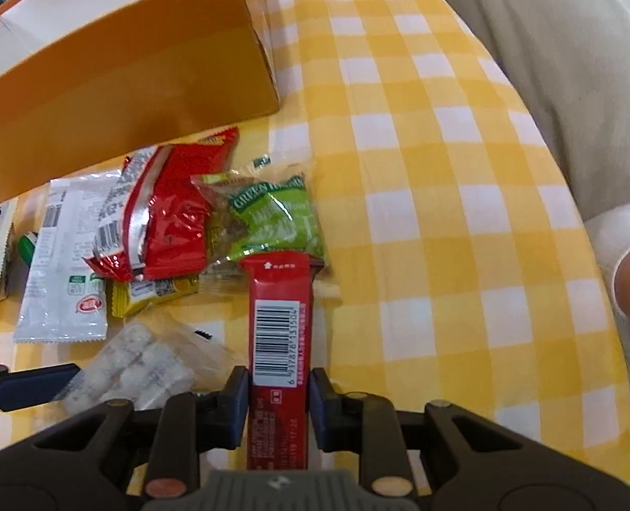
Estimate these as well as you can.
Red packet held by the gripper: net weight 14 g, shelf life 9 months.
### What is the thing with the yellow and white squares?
A checked tablecloth

### Tell me how far it is between the checked cloth near (439, 196) and point (345, 132). Answer in a sentence.
The vector from the checked cloth near (439, 196) to point (345, 132) has a length of 7.3 cm.

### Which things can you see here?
There are several packaged snacks, an orange-brown box, a checked tablecloth and a dark gripper.

### Checking: how far is the long red bar near (280, 329) from my camera right now? Answer in a sentence.
In this image, the depth of the long red bar near (280, 329) is roughly 13.6 cm.

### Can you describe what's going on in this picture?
A dark two-jawed gripper is positioned around a slim packet with a barcode, beside other small packets and a box on a covered table.

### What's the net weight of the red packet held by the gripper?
14 g

